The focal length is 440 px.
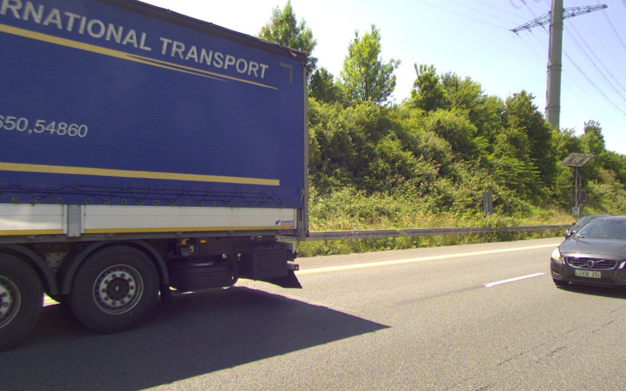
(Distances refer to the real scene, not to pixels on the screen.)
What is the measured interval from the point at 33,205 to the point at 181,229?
1.67 meters

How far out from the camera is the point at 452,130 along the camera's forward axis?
35.7 m

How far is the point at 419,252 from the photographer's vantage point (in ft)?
53.2

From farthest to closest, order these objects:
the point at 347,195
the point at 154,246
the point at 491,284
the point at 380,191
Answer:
the point at 380,191 > the point at 347,195 > the point at 491,284 > the point at 154,246

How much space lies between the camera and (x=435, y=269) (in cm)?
1137

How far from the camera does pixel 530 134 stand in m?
45.5

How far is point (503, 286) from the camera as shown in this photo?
8.87 meters

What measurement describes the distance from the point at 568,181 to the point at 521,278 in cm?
3768

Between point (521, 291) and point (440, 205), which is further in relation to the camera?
point (440, 205)

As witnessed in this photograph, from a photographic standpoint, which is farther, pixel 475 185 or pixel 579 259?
pixel 475 185

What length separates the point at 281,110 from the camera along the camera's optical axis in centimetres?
697

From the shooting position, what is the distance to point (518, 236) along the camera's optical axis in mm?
25695

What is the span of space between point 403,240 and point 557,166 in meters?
35.7

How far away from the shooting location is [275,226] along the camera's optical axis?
6804mm

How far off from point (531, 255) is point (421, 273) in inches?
271

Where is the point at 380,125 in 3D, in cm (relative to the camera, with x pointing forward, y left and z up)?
(3392, -523, 517)

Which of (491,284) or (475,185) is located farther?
(475,185)

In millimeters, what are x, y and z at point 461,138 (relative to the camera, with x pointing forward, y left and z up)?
(35550, -11967, 4363)

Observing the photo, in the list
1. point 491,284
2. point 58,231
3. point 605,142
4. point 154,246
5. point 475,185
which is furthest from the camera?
point 605,142

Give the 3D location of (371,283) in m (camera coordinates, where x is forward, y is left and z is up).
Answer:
(9.05, -1.22, -1.75)

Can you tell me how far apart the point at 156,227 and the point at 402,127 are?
97.6ft

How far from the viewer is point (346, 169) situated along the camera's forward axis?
24.9 m

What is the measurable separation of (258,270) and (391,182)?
1953 cm
